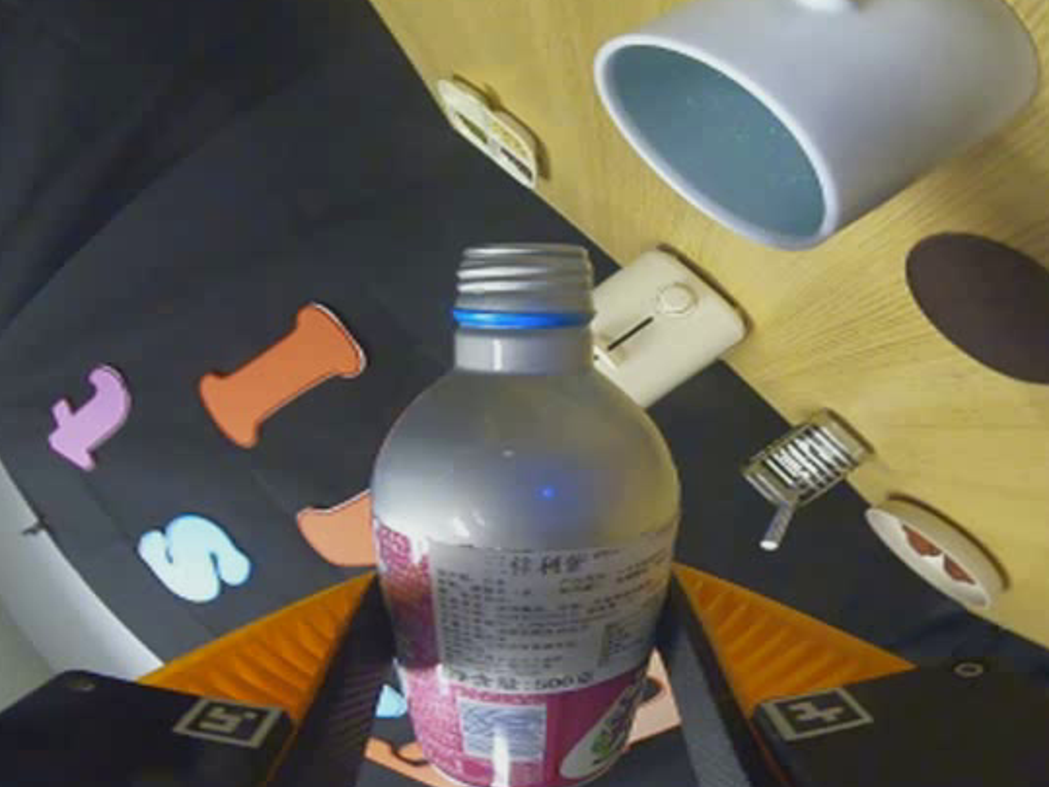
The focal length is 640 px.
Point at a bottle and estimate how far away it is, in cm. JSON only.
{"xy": [526, 505], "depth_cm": 10.3}
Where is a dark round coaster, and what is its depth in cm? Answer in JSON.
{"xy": [997, 308], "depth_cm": 19.1}
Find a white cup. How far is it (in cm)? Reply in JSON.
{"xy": [816, 96], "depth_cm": 8.3}
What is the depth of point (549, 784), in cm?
11.6
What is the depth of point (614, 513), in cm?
10.6
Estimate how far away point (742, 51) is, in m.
0.08
